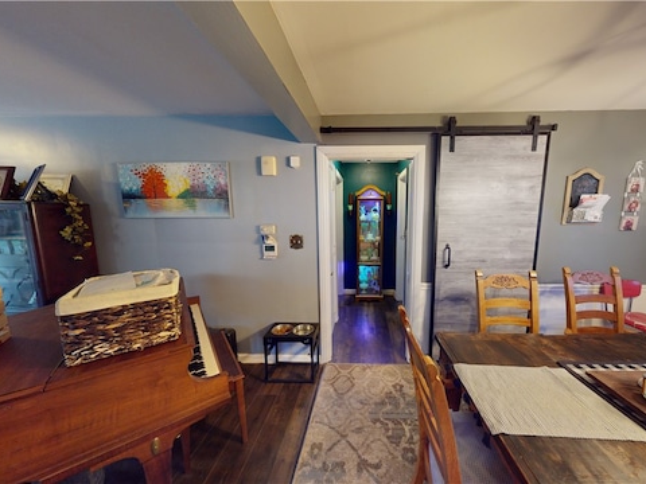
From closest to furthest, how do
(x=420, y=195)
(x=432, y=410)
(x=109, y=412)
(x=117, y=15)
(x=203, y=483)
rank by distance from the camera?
(x=432, y=410), (x=109, y=412), (x=117, y=15), (x=203, y=483), (x=420, y=195)

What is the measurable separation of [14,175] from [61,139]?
18.0 inches

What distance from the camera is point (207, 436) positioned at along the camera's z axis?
1813mm

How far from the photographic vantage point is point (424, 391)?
84cm

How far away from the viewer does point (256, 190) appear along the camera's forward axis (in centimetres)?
235

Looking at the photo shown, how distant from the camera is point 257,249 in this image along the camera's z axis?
2.44 m

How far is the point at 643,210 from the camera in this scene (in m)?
1.81

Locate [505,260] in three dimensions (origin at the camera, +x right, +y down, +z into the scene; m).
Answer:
(1.71, 0.16, 2.06)

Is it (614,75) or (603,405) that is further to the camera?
(614,75)

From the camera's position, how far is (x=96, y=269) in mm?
2648

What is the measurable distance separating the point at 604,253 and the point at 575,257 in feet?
0.87

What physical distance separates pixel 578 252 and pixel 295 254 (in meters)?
2.62

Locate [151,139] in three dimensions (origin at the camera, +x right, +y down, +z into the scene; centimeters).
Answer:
(-141, -89, 242)

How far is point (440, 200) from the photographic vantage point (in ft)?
6.89

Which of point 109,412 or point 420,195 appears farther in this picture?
point 420,195

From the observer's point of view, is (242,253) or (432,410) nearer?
(432,410)

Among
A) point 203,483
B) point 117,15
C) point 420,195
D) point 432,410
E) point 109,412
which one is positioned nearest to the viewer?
point 432,410

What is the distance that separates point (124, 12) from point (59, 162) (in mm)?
2006

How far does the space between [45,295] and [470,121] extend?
372cm

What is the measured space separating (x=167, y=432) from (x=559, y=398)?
1559 mm

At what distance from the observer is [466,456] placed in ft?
3.07

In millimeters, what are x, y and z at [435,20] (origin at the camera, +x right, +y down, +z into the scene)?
(536, -1022, 1079)

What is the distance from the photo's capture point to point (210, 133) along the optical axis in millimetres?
2334
